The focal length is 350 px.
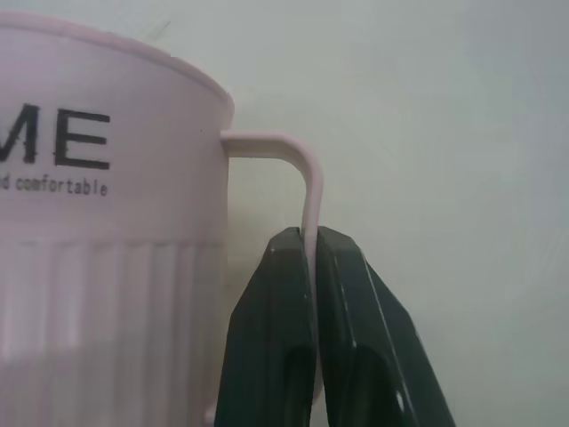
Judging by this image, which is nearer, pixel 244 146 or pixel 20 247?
pixel 20 247

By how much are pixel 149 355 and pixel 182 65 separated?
0.065 m

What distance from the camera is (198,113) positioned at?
8.4 centimetres

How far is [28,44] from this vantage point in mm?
66

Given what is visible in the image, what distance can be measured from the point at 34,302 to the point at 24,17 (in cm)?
5.5

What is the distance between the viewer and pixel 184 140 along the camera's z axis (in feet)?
0.268

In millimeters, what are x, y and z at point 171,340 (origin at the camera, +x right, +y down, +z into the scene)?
(-25, 28, 78)

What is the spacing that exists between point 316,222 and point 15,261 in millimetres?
63

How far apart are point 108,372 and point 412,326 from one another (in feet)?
0.203

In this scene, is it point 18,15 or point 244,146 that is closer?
point 18,15

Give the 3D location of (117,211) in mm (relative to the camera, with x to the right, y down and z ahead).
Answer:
(-35, -1, 73)

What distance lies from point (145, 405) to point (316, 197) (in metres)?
0.062

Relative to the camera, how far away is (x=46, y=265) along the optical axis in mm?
67

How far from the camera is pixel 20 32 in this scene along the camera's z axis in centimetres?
6.5

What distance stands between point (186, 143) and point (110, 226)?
0.99 inches

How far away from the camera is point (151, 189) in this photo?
7.6 centimetres

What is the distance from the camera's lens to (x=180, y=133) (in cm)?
8.1

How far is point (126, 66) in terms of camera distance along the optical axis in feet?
0.235

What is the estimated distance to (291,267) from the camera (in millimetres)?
71

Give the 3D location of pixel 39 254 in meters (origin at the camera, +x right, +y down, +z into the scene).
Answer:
(-0.047, 0.008, 0.066)
